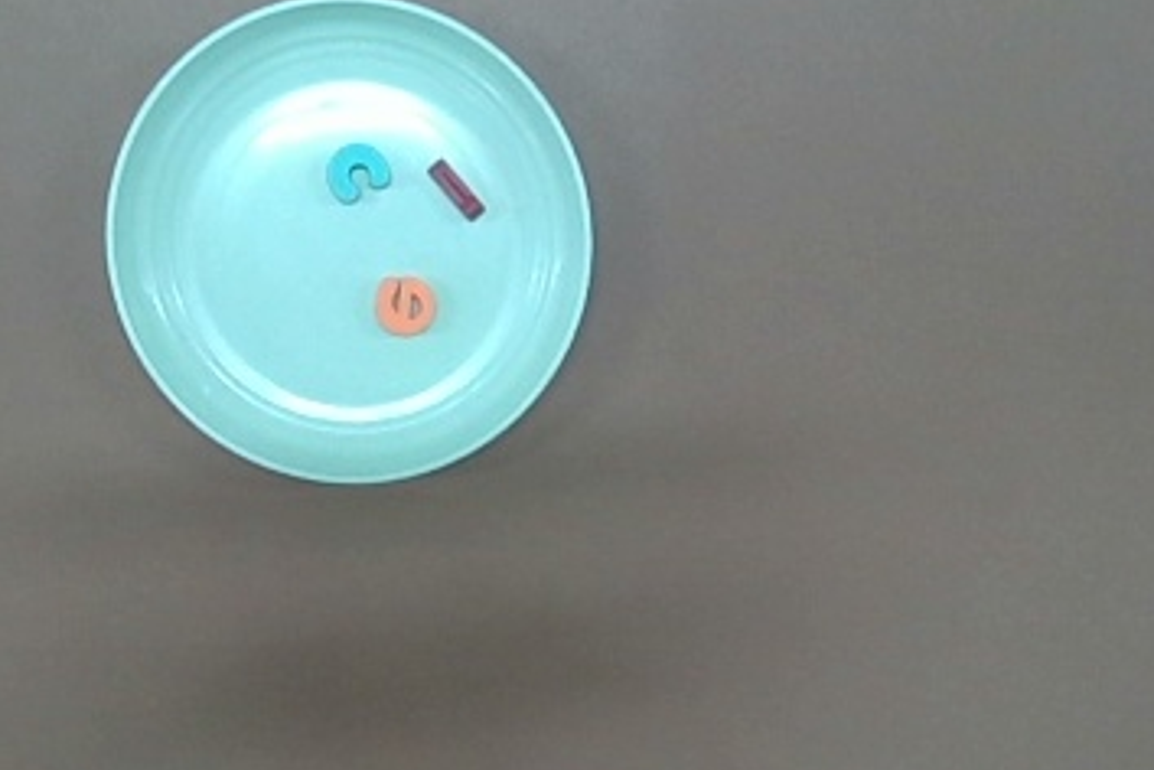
What's the actual width across the green plate at (255, 259)?
(A) 11.6 cm (B) 19.6 cm
(B)
Along the viewing direction, how far away is the green plate at (255, 259)?
(A) 53.0 cm (B) 89.9 cm (C) 31.3 cm
(A)
